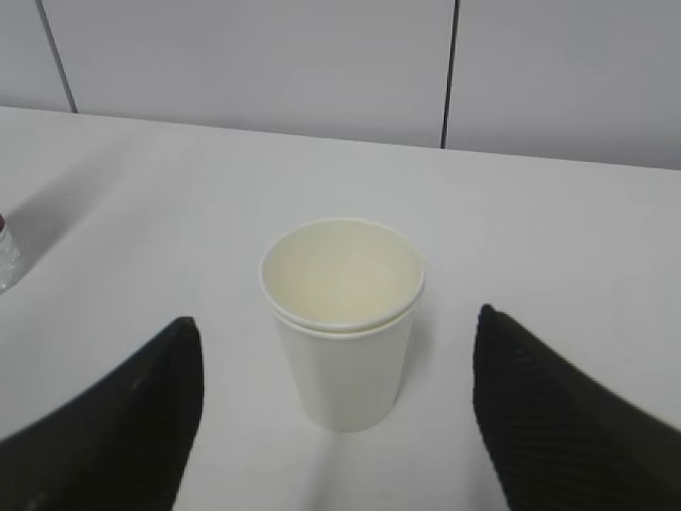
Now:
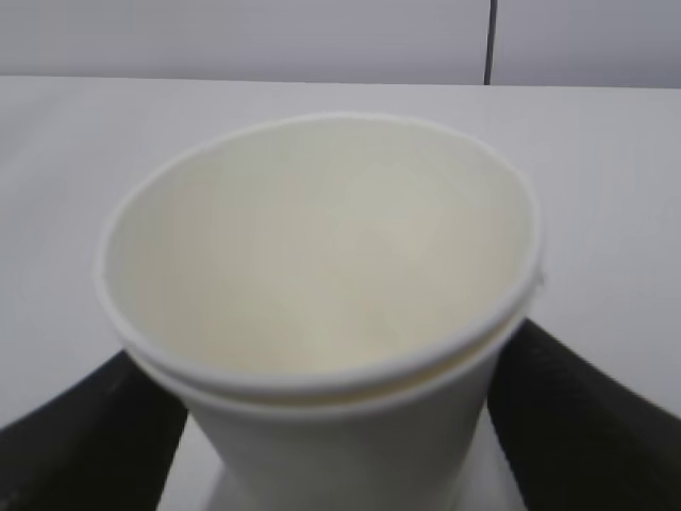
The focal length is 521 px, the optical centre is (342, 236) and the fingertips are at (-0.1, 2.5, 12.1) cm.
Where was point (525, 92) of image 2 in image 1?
[463, 154]
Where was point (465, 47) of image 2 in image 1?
[426, 119]
